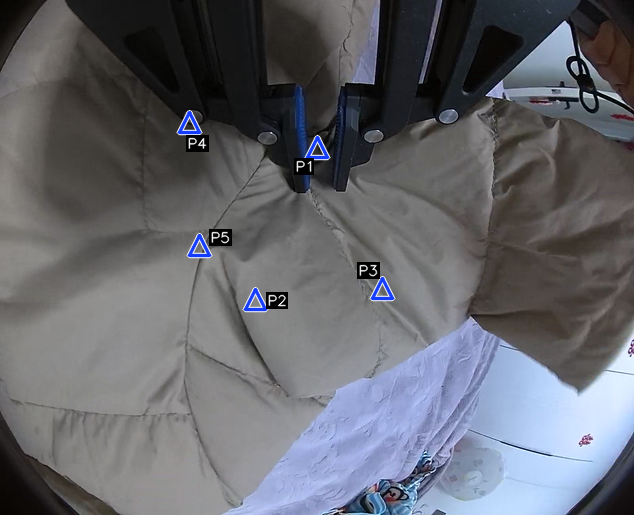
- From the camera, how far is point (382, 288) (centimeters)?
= 11.5
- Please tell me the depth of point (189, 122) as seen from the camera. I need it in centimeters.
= 6.1
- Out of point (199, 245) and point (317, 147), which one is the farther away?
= point (317, 147)
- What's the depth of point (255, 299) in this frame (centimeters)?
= 7.5
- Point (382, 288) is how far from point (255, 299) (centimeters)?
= 6.4
